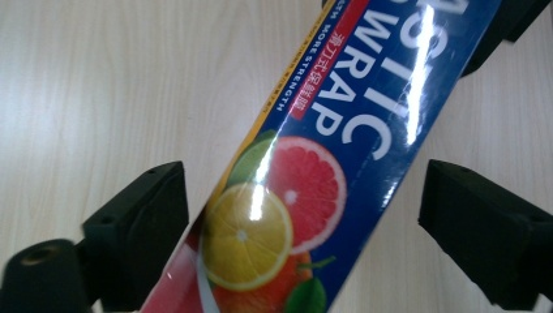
Please report the distance between the lens and point (x=80, y=222). (Unit: mm)
Answer: ~238 millimetres
Tell me if point (x=78, y=236) is beyond 200 millimetres from the camera. Yes or no?
Answer: yes
What's the depth to point (x=414, y=196) (mm)?
Answer: ~206 millimetres
Distance from camera to point (x=119, y=172): does it exceed 100 millimetres? Yes or no?
Answer: yes
What's the range from the camera to point (x=427, y=21) (mm)?
Answer: ~86 millimetres
